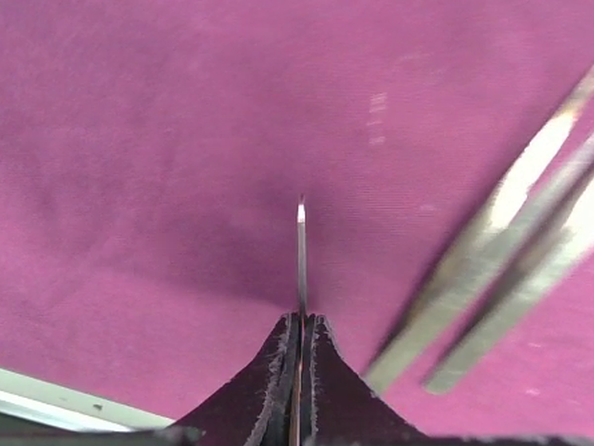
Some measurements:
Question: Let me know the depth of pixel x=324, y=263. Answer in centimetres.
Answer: Pixel x=324, y=263 sits about 14.8 cm away.

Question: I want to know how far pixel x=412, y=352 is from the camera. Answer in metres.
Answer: Somewhere near 0.166 m.

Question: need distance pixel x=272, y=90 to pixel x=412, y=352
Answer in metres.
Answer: Best guess: 0.095 m.

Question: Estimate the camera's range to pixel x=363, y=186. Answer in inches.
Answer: Close to 5.3 in.

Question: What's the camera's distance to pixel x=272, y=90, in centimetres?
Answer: 12.1 cm.

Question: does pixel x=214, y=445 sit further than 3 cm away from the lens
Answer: Yes.

